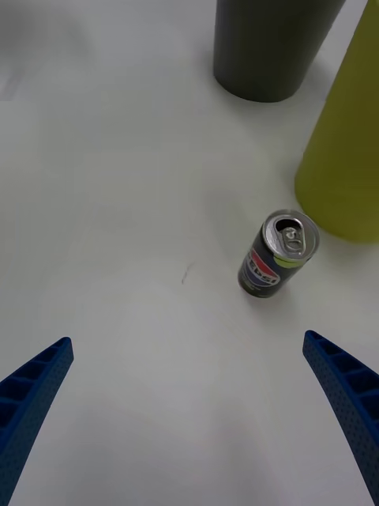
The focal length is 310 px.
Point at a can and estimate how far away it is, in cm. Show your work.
Pixel: (278, 253)
Edges: (255, 238), (298, 270)
Apparent size = sqrt((298 - 255)**2 + (270 - 238)**2) = 54 px
Real size ~ 4.8 cm
Distance from the camera = focal length * real size / apparent size = 310 * 4.8 / 54 = 27.6 cm
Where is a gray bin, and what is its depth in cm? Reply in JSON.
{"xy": [273, 47], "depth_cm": 42.5}
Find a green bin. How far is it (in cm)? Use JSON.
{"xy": [347, 159], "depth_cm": 31.1}
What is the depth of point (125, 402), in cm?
28.3
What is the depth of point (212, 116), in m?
0.478
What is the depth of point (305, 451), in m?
0.285
